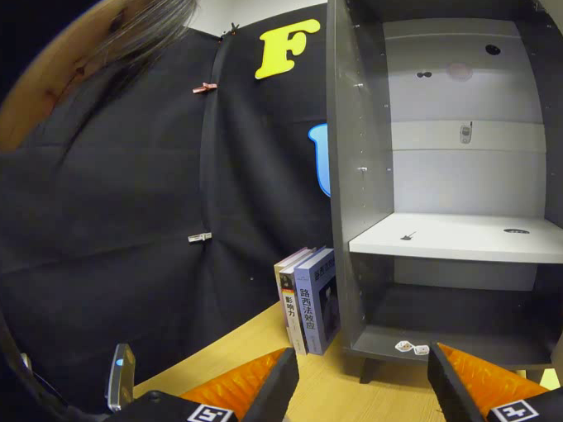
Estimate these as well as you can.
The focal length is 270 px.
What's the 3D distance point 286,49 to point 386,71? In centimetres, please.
Approximately 55.0 centimetres.
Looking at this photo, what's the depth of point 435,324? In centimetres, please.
The depth is 36.2 centimetres.
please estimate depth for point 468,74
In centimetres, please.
About 38.7 centimetres from the camera.
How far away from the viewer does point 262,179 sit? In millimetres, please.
The camera is 916 millimetres from point 262,179.
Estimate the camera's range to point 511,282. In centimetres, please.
That's 37.8 centimetres.
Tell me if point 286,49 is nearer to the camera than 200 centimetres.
Yes.
